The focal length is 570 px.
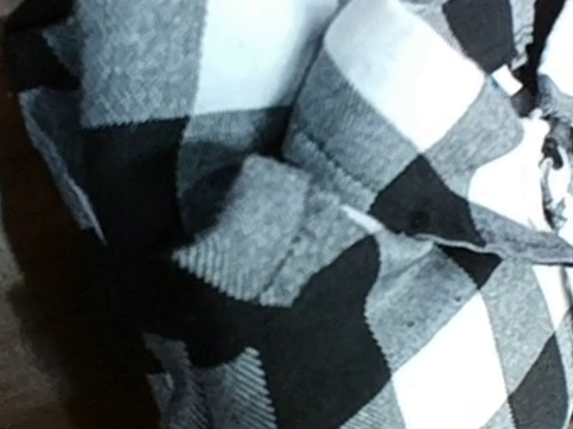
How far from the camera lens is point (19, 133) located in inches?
4.47

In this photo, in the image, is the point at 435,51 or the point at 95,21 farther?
the point at 435,51

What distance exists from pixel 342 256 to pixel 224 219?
0.026m

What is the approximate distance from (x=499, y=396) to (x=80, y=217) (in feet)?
0.386

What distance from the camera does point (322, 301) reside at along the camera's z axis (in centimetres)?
9.6

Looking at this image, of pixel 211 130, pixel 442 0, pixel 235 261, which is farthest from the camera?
pixel 442 0

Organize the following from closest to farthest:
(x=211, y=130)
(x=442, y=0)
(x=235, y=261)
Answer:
1. (x=235, y=261)
2. (x=211, y=130)
3. (x=442, y=0)

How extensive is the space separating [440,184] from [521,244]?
0.099ft

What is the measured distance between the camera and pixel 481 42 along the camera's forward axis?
0.149m

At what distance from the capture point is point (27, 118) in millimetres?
109

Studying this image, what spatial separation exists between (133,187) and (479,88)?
0.248 ft

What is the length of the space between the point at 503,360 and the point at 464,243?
0.126 ft

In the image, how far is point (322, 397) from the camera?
10.0 cm

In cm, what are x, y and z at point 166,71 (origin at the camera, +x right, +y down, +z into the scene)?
(-2.0, -2.3, 8.9)

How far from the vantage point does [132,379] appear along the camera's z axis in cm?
12.8

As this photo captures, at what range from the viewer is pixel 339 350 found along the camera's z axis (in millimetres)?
105

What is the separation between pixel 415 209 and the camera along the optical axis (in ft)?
0.430

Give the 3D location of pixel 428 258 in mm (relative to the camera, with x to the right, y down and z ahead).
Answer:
(35, 11, 137)

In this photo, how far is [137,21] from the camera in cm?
8.4

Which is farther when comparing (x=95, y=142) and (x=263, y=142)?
(x=263, y=142)

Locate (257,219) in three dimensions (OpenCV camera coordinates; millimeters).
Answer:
(-5, 1, 87)

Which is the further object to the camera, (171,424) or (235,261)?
(171,424)

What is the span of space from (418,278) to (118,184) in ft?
0.245
